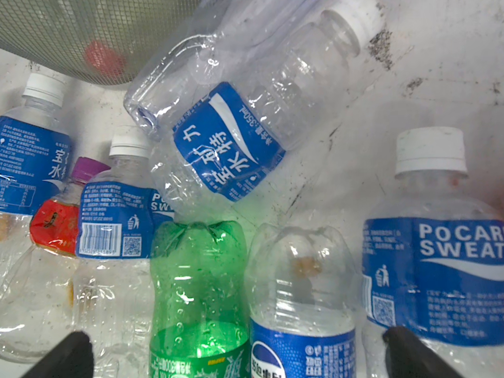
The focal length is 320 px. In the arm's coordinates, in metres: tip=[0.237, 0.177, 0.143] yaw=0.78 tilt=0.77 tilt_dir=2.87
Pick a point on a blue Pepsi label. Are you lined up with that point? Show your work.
Blue Pepsi label: at (301, 355)
Going straight down, the gripper lands at: (291, 298)
Offset right in the picture ~ 0.003 m
Offset up in the picture ~ -0.024 m
Picture right, in the arm's axes = (cos(yaw), sin(yaw)) = (cos(0.78), sin(0.78)) = (0.711, 0.703)
Picture up, in the arm's axes = (-sin(yaw), cos(yaw)) = (-0.703, 0.711)
Move = offset right * picture right + offset up * picture up = 0.003 * (0.711, 0.703) + (-0.024) * (-0.703, 0.711) = (0.019, -0.015) m
New position = tip + move = (0.237, 0.177) + (0.019, -0.015) = (0.256, 0.162) m
Distance to move = sqrt(0.019**2 + (-0.015)**2) = 0.024 m
Lined up (within 0.02 m)? 0.024 >= 0.02, so no
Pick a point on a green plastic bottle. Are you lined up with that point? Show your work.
Green plastic bottle: at (199, 306)
Going straight down, the gripper lands at: (291, 298)
Offset right in the picture ~ -0.056 m
Offset up in the picture ~ -0.009 m
Picture right, in the arm's axes = (cos(yaw), sin(yaw)) = (cos(0.78), sin(0.78)) = (0.711, 0.703)
Picture up, in the arm's axes = (-sin(yaw), cos(yaw)) = (-0.703, 0.711)
Move = offset right * picture right + offset up * picture up = -0.056 * (0.711, 0.703) + (-0.009) * (-0.703, 0.711) = (-0.033, -0.046) m
New position = tip + move = (0.237, 0.177) + (-0.033, -0.046) = (0.204, 0.131) m
Distance to move = sqrt((-0.033)**2 + (-0.046)**2) = 0.057 m
Lined up (within 0.02 m)? 0.057 >= 0.02, so no
